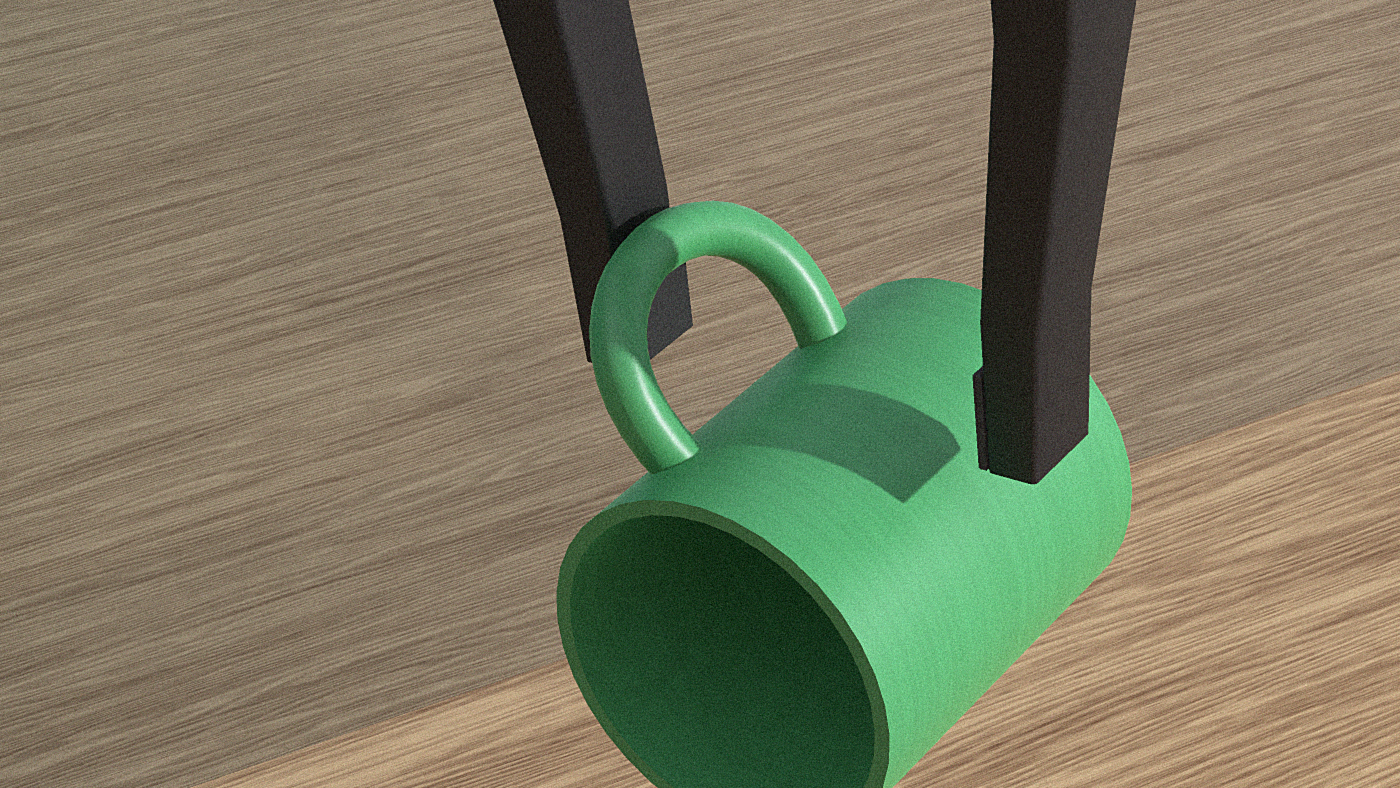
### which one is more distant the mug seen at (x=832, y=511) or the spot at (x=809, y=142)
the spot at (x=809, y=142)

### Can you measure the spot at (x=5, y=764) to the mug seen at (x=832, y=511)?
approx. 168 cm

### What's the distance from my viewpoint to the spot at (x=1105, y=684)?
approx. 105 cm

